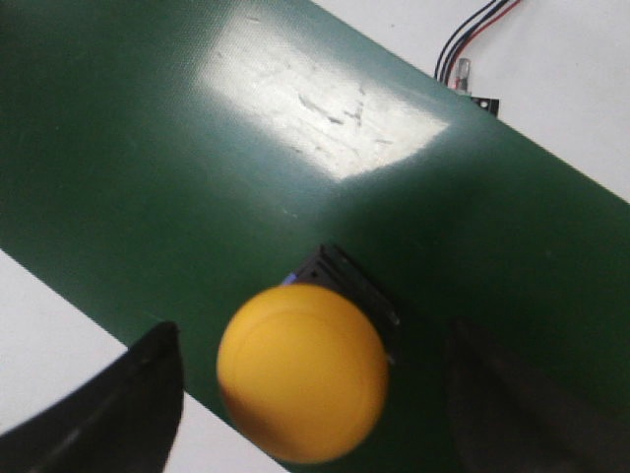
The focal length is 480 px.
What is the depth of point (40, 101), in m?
0.195
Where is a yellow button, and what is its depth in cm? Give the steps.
Position in the image: (302, 360)
Edges: (218, 373), (387, 373)
Apparent size = 387 - 218 = 169 px
Physical size ≈ 3.9 cm
Depth = focal length × physical size / apparent size = 480 × 3.9 / 169 = 11.1 cm
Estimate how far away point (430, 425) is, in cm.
17.5
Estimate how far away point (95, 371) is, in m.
0.272
